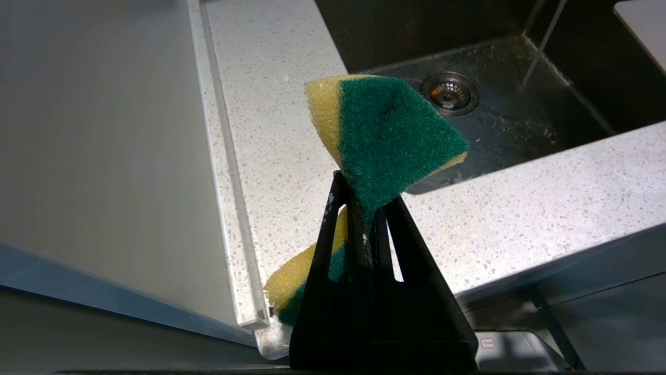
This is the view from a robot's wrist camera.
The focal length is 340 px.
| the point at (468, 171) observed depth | 61 cm |
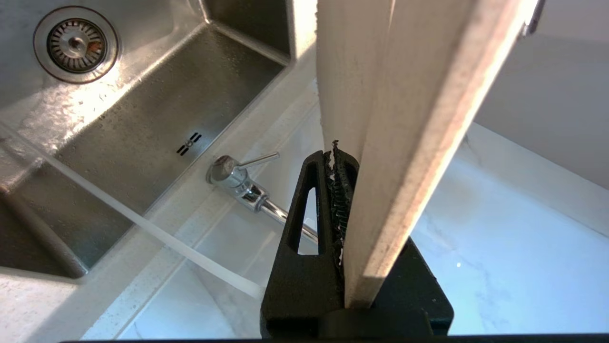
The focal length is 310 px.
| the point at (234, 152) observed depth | 59 cm |
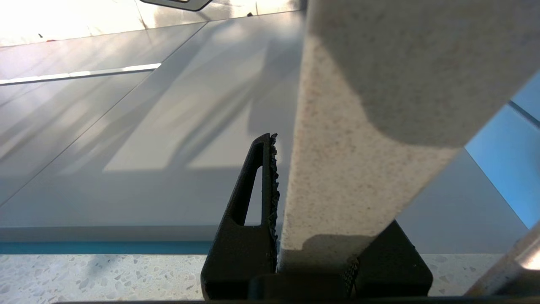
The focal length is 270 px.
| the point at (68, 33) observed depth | 86 cm |
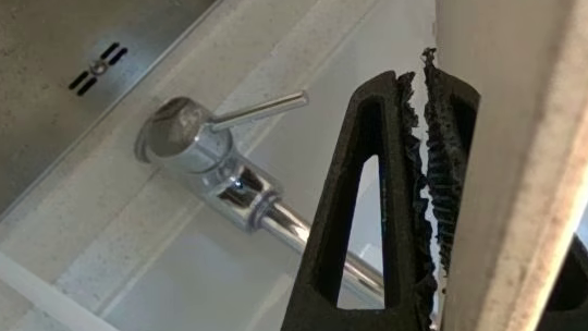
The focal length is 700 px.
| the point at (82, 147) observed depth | 52 cm |
